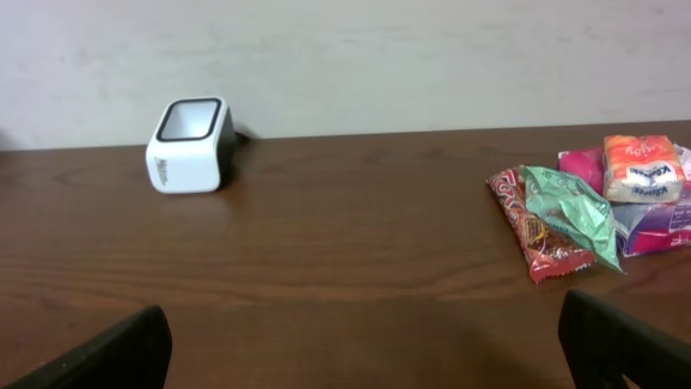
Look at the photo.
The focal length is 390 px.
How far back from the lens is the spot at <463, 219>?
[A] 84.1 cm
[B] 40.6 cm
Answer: B
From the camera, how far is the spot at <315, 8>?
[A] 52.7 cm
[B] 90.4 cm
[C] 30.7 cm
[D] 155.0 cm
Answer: A
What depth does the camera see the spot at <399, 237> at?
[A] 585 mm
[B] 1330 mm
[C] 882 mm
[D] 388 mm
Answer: D
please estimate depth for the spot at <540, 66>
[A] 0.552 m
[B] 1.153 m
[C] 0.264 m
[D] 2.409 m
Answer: A
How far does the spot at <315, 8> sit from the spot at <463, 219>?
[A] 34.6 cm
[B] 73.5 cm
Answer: A
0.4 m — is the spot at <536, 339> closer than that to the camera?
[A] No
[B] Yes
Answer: B
